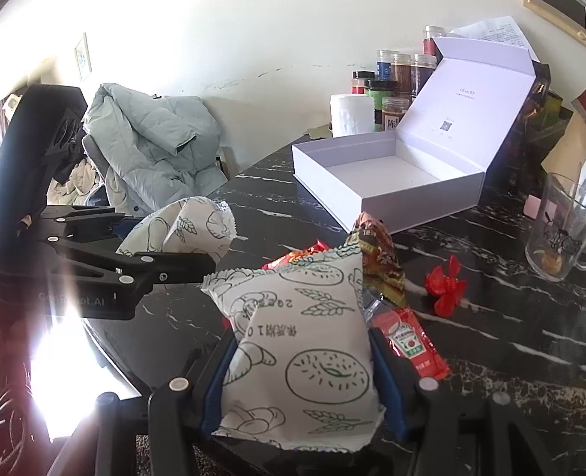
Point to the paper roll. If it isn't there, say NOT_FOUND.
(352, 115)
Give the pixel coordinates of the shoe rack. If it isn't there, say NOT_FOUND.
NOT_FOUND
